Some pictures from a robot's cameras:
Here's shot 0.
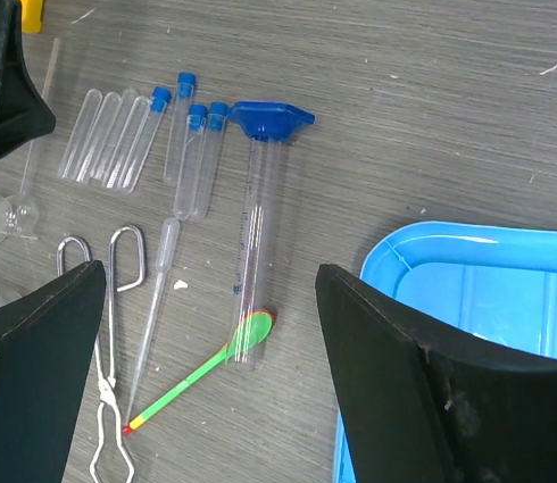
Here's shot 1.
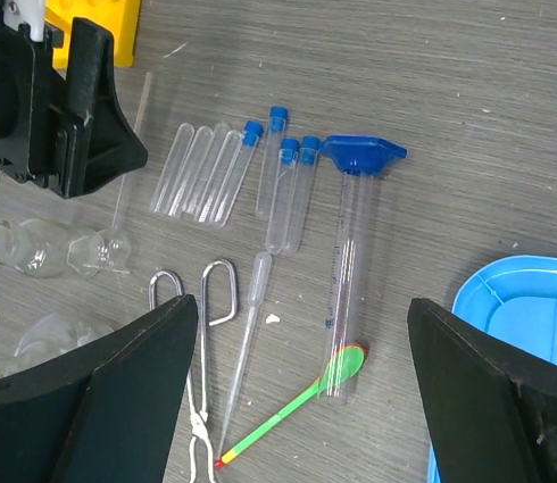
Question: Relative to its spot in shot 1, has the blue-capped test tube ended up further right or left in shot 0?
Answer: left

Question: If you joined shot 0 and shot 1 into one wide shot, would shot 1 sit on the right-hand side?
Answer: no

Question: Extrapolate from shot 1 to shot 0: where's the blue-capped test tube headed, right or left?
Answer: left

